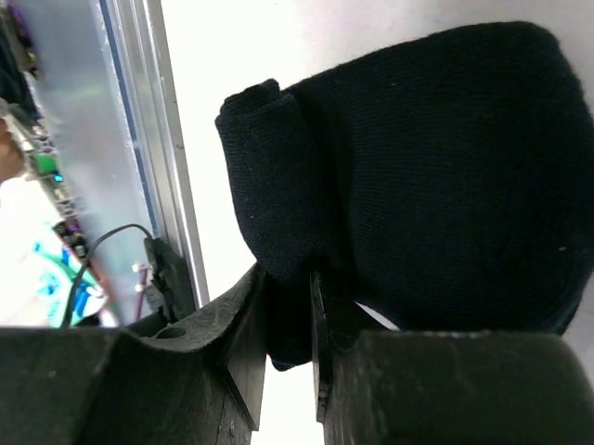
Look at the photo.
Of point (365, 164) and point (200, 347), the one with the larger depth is point (365, 164).
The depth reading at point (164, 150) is 0.254 meters.
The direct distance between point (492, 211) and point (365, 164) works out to 0.039 meters.
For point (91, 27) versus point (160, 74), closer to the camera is point (160, 74).
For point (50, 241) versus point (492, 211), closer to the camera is point (492, 211).
